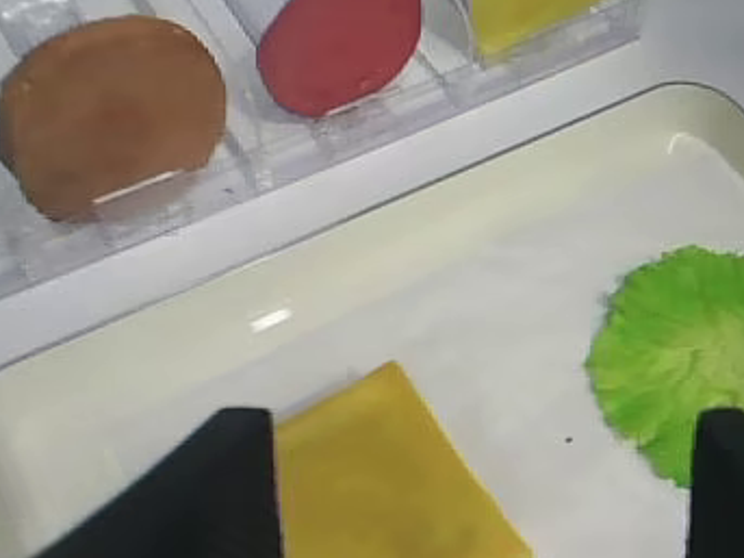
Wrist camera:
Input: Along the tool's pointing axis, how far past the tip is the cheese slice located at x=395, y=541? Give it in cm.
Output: 18.4 cm
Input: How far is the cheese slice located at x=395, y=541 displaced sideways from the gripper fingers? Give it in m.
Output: left by 0.030 m
